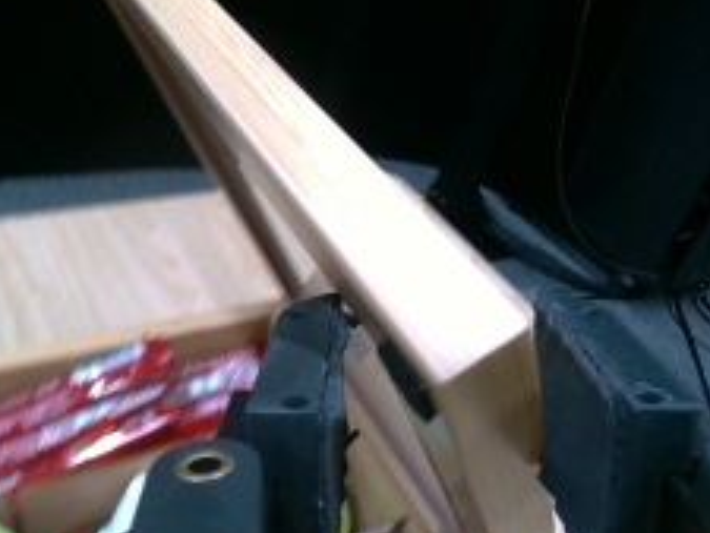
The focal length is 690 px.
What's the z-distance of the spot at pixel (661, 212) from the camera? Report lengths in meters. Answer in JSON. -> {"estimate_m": 1.59}
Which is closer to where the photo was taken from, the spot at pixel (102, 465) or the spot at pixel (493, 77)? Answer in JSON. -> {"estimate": "spot at pixel (102, 465)"}
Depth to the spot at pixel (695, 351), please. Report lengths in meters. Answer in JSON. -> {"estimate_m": 1.62}
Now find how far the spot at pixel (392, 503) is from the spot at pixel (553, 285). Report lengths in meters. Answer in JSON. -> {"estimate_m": 1.54}
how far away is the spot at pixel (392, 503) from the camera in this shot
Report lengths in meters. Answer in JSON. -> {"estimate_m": 0.29}
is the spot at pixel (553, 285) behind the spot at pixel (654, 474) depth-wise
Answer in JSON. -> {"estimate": true}
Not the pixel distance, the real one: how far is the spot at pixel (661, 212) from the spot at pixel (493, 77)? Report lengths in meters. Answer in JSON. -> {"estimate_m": 0.51}
